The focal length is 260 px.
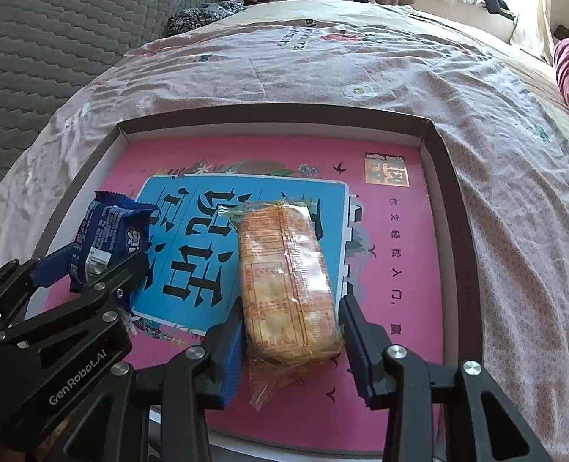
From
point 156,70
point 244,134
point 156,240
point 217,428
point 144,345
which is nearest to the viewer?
point 217,428

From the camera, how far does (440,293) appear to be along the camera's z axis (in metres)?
0.12

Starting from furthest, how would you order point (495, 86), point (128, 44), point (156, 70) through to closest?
point (128, 44)
point (156, 70)
point (495, 86)

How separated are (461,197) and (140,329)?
209 millimetres

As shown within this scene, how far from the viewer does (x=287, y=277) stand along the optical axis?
107mm

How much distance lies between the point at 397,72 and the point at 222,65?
9.62 inches

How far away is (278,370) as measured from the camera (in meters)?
0.09

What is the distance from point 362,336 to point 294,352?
0.03 meters

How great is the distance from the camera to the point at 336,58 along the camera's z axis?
11.58 inches

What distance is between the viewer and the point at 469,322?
9.6 centimetres

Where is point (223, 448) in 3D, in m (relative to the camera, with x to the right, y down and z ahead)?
(-0.028, 0.094, 0.081)

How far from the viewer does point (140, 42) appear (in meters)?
0.64

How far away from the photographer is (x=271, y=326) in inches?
3.75

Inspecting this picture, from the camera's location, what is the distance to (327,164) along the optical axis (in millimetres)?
188

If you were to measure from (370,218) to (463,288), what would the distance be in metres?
0.07

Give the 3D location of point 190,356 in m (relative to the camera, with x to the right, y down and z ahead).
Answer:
(-0.029, 0.038, 0.070)

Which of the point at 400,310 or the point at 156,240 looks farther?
the point at 156,240

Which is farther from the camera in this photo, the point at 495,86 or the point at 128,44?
the point at 128,44

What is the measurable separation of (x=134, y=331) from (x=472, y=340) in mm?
187

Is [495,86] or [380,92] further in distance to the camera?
[495,86]

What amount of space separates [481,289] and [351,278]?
0.07m

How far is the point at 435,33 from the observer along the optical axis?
499 mm

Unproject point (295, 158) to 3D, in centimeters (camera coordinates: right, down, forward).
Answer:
(0.8, -5.6, 19.6)
